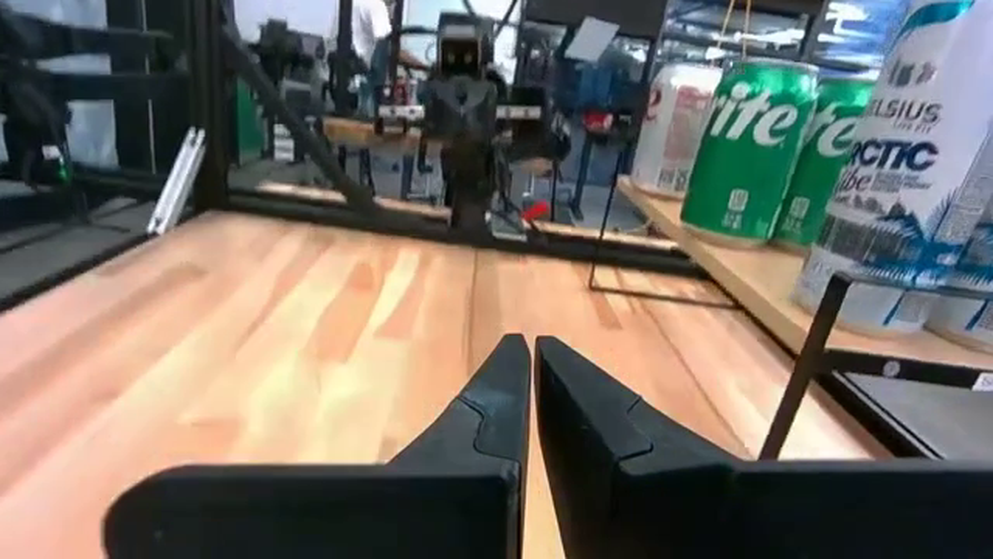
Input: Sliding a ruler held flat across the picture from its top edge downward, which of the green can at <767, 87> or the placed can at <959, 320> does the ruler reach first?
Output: the green can
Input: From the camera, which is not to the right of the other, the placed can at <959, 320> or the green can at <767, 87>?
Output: the green can
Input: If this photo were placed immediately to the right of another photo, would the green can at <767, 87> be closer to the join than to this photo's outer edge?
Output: no
